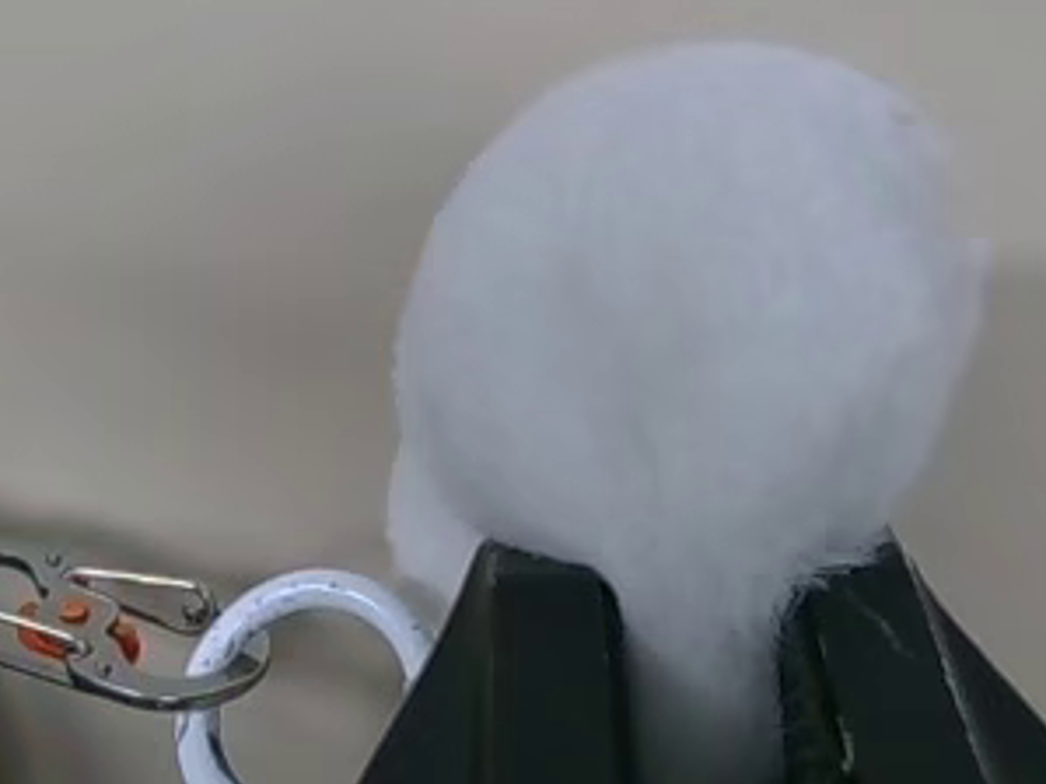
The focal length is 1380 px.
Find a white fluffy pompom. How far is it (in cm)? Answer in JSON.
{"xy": [697, 299], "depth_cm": 8.1}
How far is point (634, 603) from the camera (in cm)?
7.6
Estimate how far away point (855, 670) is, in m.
0.07
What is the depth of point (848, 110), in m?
0.09
